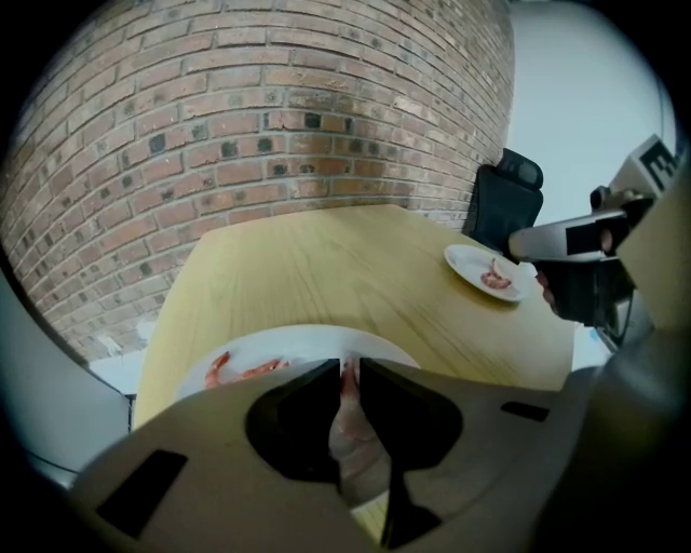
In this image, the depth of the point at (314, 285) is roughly 19 centimeters.
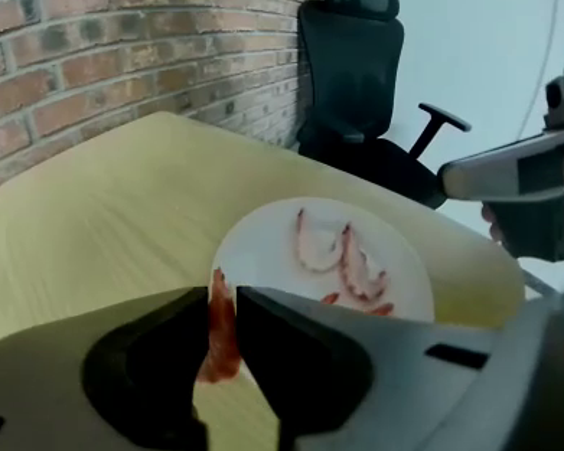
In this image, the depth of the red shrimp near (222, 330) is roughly 11 centimeters.
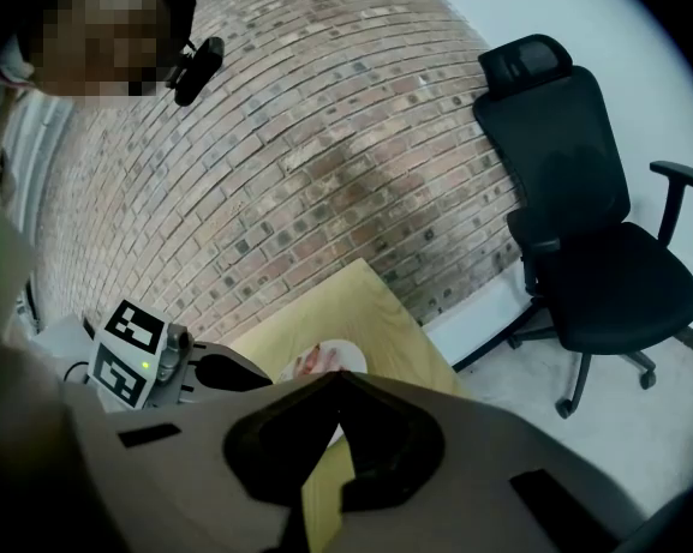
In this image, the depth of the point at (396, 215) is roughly 54 centimeters.
